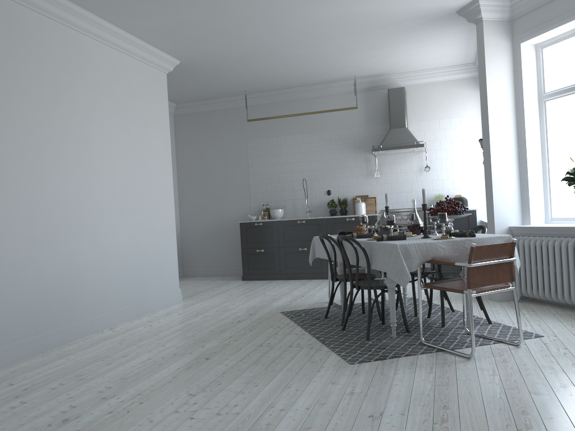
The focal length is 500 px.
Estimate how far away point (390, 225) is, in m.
4.46
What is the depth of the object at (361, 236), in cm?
485.1
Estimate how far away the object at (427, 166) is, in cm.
821.7
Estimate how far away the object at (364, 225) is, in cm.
508.1
